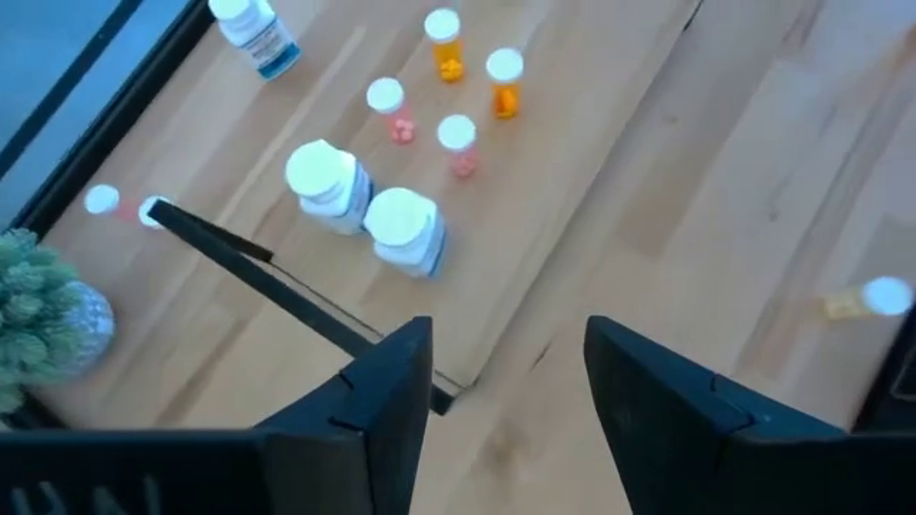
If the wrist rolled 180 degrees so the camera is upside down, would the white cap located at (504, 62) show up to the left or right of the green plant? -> left
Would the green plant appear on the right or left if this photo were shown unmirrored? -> left
